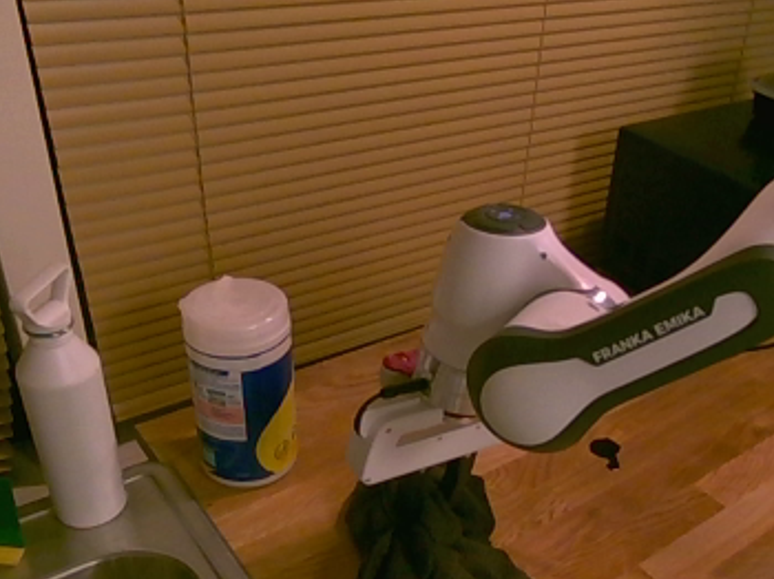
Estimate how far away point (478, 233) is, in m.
0.695
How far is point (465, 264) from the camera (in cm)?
70.5
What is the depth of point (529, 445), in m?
0.647
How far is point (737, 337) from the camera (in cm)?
57.2
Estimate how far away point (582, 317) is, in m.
0.672
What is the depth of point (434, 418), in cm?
78.7
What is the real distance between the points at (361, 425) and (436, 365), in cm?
8.3
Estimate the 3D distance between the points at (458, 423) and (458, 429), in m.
0.007
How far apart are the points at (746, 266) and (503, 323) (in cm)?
22.6
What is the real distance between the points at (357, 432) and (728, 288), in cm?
36.1
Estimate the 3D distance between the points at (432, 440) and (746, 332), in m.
0.332
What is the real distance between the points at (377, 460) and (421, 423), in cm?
5.1
